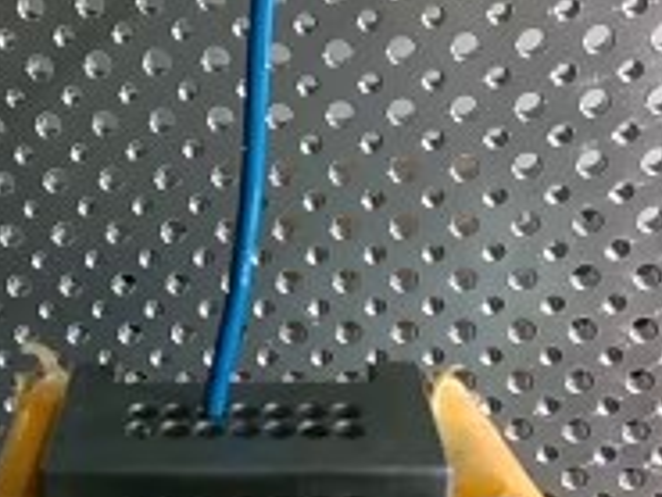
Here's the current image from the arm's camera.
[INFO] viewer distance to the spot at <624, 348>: 385 millimeters.
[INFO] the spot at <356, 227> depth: 372 millimeters.
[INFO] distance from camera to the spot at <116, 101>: 358 millimeters.
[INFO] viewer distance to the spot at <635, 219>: 367 millimeters.
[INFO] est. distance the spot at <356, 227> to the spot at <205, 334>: 69 millimeters.
